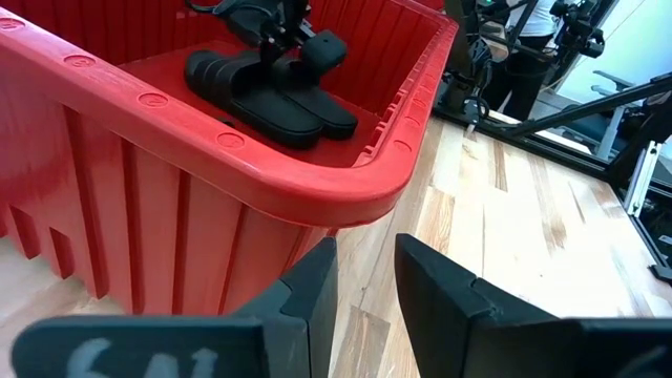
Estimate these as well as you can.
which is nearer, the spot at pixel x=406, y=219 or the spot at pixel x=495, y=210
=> the spot at pixel x=406, y=219
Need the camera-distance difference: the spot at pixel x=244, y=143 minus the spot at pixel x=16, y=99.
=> -4.0 cm
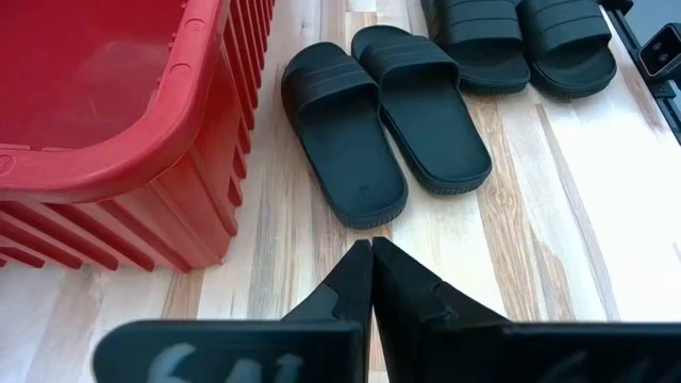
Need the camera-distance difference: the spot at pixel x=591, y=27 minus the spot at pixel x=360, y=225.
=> 7.4 cm
